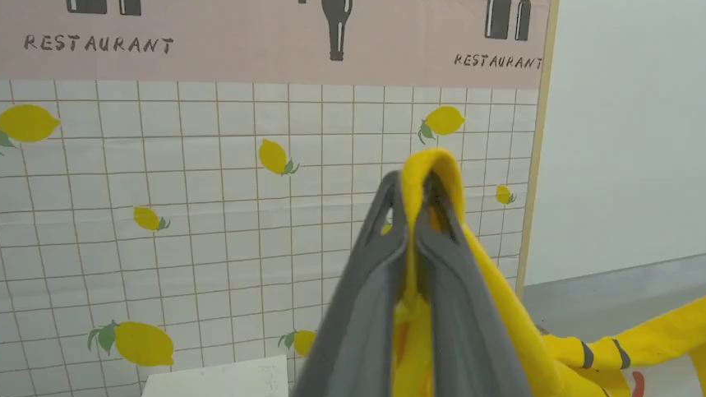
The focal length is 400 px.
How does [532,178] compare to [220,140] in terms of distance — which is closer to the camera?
[220,140]

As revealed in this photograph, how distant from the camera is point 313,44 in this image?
56.9cm

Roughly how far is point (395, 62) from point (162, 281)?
486 millimetres

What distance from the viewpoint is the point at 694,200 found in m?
1.081

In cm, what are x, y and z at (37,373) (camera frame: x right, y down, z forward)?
(-47.3, 26.2, 65.9)

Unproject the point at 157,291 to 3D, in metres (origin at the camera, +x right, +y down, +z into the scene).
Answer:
(-0.293, 0.138, 0.651)

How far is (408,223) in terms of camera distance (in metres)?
0.087

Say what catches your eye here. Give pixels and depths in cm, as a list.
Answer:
- lemon-printed tiled wall (117,204): 59.4 cm
- white partition (676,121): 96.9 cm

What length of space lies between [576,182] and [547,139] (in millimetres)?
154

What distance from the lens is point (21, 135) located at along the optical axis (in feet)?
1.763

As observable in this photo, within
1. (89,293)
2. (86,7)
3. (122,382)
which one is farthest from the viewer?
(122,382)

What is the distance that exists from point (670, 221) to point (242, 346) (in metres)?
1.182

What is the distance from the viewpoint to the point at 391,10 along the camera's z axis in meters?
0.574

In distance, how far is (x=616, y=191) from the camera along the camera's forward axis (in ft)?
3.281

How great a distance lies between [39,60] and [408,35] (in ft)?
1.599

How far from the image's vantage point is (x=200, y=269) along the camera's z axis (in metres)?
0.653

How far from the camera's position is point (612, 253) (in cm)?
106.9

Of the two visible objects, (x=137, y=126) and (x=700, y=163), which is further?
(x=700, y=163)
